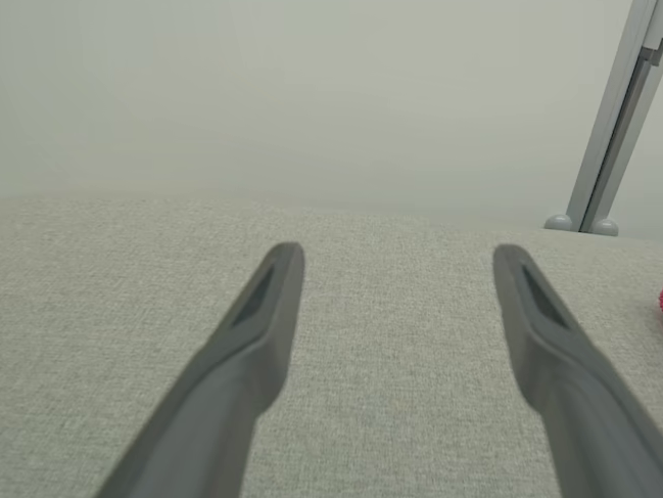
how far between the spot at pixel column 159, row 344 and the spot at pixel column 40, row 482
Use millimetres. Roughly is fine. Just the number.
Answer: 83
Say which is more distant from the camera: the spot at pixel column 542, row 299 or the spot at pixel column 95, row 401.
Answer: spot at pixel column 95, row 401
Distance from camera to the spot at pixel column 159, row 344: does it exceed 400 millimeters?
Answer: No
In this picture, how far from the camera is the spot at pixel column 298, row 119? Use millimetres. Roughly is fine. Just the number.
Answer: 703
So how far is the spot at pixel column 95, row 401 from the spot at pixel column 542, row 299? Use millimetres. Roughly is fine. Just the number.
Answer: 233
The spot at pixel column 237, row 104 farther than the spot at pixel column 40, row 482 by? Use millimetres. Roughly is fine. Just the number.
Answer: 489
